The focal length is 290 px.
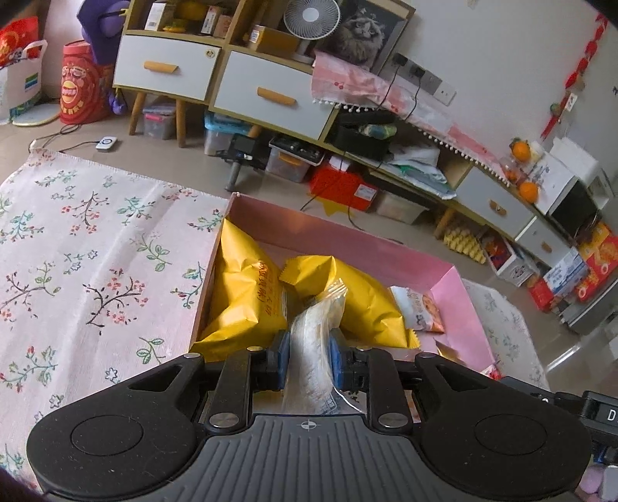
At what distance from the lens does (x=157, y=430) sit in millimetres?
50

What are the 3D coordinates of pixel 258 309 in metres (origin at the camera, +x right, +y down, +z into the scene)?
(-0.028, 0.023, 0.155)

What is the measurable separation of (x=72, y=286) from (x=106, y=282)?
0.098 feet

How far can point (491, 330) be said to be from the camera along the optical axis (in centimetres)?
33.9

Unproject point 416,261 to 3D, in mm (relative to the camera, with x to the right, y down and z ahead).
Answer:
(115, -6, 298)

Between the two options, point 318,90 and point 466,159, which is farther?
point 466,159

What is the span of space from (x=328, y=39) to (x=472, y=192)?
805 millimetres

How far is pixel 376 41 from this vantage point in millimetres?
814

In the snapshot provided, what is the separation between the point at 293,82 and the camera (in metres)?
0.739

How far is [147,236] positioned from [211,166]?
779 millimetres

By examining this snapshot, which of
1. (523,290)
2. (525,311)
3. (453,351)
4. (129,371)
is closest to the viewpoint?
(129,371)

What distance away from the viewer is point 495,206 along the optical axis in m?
1.021

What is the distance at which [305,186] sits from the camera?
103.8 centimetres

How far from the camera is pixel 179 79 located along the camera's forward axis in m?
0.698

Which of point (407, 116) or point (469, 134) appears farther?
point (469, 134)

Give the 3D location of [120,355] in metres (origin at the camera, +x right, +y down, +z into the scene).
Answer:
(-0.125, 0.058, 0.154)

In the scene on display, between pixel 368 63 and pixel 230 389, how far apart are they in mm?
1174

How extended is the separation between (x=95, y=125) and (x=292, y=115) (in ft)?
2.614

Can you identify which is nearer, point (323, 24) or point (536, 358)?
point (536, 358)

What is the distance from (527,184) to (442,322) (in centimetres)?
123.1

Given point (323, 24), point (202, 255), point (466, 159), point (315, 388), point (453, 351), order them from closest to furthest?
point (315, 388), point (202, 255), point (453, 351), point (323, 24), point (466, 159)

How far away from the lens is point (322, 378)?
129 mm

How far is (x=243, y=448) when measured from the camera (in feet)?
0.166
